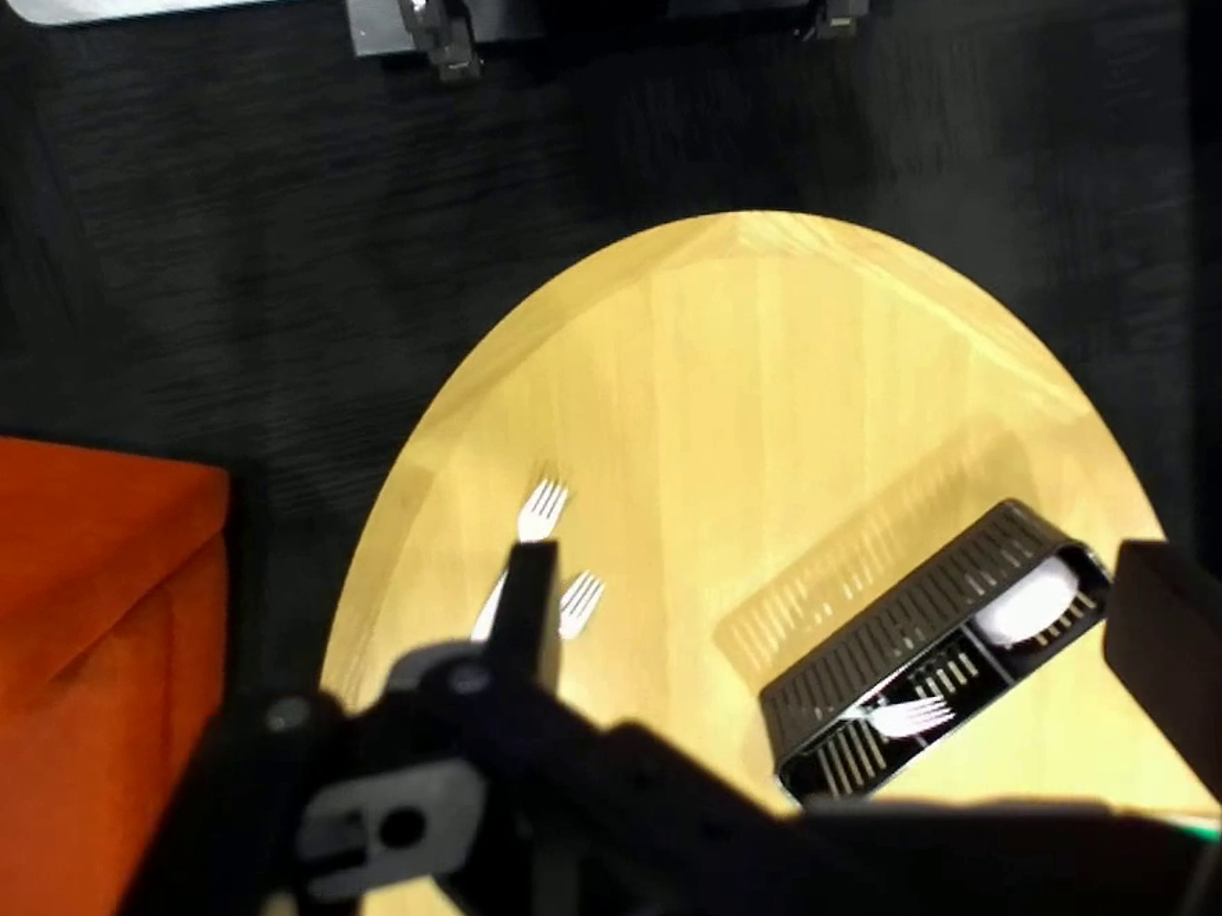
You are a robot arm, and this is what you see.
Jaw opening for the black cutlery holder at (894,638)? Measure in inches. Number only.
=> 4.3
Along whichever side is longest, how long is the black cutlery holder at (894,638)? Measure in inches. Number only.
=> 10.8
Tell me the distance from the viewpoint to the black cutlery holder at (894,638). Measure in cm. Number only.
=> 72.2
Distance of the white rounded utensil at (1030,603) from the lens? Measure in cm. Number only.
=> 70.4
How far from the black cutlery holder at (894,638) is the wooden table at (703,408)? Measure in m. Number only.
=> 0.214
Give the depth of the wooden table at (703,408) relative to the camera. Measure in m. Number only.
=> 0.746
